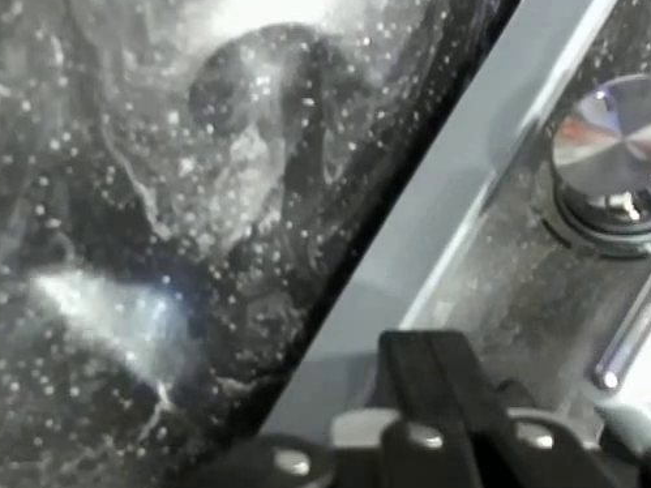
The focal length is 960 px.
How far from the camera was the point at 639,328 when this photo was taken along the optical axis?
153 millimetres

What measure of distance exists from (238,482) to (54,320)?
72 mm

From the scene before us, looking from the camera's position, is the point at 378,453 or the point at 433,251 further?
the point at 433,251

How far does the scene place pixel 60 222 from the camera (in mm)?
167

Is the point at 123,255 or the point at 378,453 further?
the point at 123,255

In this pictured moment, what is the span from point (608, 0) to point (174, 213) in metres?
0.105

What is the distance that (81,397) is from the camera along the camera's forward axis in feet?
0.593

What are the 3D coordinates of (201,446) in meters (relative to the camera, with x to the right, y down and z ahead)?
(-0.027, 0.044, 0.206)

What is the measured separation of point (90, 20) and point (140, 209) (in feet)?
0.118

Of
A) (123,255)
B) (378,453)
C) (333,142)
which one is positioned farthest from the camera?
(333,142)

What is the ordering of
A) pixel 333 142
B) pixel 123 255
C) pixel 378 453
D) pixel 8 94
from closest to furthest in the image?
1. pixel 378 453
2. pixel 8 94
3. pixel 123 255
4. pixel 333 142

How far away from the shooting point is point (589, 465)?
12.3 centimetres

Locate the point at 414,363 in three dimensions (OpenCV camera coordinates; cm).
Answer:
(1.4, 1.9, 15.4)

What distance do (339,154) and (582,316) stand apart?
61mm

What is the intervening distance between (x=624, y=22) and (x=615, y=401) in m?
0.104

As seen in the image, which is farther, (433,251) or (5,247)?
(433,251)

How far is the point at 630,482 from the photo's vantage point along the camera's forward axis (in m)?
0.129

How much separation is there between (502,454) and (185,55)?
93 millimetres

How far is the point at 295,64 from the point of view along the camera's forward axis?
192 millimetres

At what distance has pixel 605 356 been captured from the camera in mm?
154

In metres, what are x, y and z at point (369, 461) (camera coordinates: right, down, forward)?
(0.006, 0.030, 0.130)

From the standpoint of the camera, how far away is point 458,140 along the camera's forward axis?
211mm

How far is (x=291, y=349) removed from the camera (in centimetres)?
21.5
